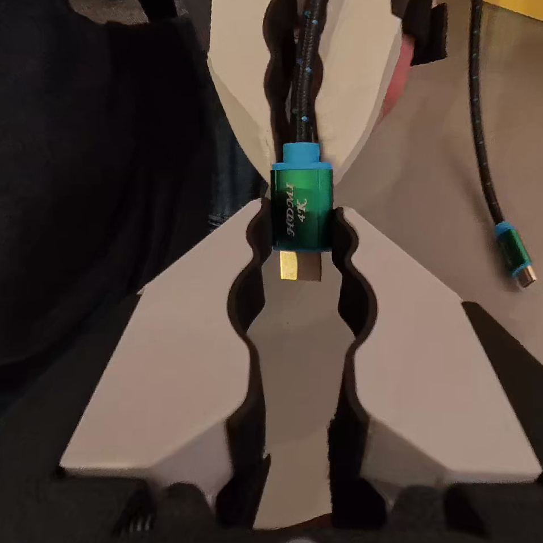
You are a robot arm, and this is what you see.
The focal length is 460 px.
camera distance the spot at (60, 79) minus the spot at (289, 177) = 6.0 inches.
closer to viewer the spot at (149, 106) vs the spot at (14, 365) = The spot at (14, 365).
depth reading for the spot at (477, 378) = 3.0 inches.
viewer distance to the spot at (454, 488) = 2.4 inches.
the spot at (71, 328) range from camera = 12.8 inches.
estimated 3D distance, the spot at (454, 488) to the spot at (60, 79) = 12.3 inches.
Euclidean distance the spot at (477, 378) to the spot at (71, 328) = 11.9 inches.
